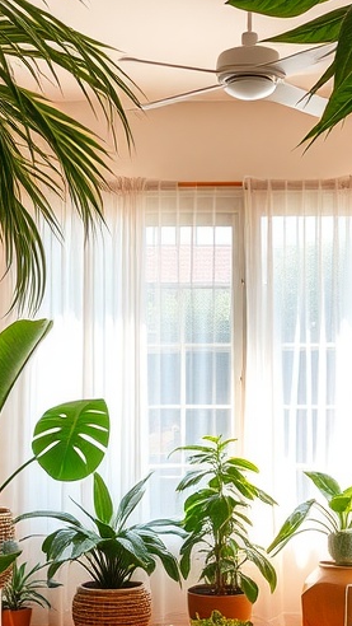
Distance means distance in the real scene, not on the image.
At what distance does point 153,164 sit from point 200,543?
2178mm

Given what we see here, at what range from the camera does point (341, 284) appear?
616 cm

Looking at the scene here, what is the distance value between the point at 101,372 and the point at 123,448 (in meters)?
0.45

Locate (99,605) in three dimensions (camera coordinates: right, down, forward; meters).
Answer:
(-0.40, 1.51, 5.58)

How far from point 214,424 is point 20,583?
54.7 inches

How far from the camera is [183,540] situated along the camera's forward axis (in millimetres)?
6154

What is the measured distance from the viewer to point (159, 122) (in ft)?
20.9

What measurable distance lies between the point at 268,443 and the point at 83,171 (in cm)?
444

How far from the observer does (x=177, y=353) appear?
6.26m

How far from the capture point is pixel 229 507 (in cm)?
559

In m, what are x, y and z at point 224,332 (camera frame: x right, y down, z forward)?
(0.28, 0.11, 6.26)

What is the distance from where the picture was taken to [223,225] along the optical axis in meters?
6.32

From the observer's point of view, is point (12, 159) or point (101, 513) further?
point (101, 513)

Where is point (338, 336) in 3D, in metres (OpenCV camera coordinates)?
(0.92, 0.13, 6.14)

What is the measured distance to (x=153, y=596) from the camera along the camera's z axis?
6.14m

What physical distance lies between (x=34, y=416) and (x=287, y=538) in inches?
64.8

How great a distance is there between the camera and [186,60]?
5.77m

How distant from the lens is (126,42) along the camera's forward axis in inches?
215

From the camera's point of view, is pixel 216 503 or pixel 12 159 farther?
pixel 216 503

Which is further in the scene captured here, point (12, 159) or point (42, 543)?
point (42, 543)

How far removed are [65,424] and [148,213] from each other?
1.35 metres
